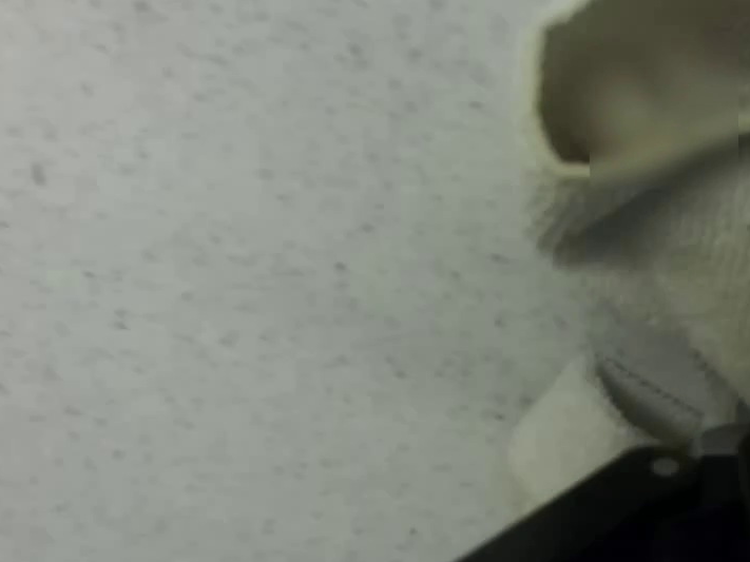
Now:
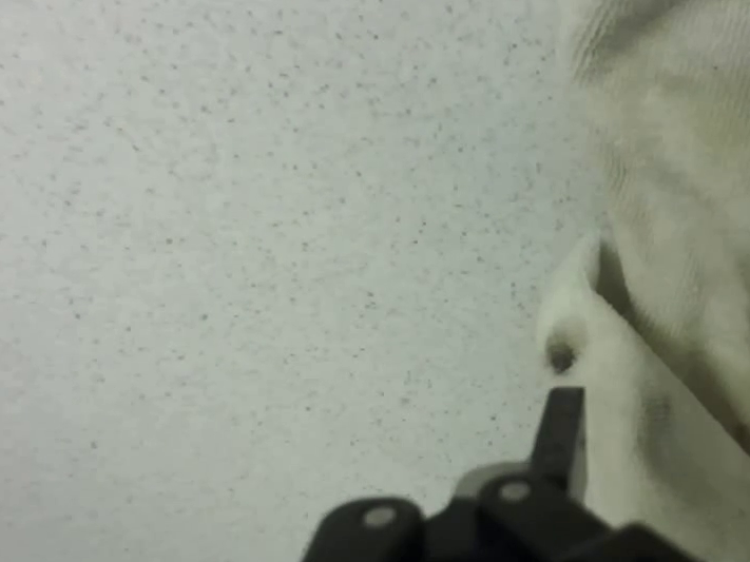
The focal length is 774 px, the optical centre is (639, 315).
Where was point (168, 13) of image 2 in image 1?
out of view
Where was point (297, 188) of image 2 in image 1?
out of view
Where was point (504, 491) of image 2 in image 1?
on the gripper
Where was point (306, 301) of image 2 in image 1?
out of view
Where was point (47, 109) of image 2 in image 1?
out of view
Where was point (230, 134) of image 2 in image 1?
out of view
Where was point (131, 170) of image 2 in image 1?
out of view
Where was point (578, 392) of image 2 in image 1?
on the gripper
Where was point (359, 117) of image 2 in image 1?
out of view
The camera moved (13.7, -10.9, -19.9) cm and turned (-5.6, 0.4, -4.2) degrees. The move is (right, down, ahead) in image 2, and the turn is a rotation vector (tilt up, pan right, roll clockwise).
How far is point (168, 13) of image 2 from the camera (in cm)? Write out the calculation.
In image 1: out of view, so can't triangulate
Estimated depth ≈ 24.5 cm
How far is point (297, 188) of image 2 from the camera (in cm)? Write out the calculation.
In image 1: out of view, so can't triangulate
Estimated depth ≈ 27.5 cm
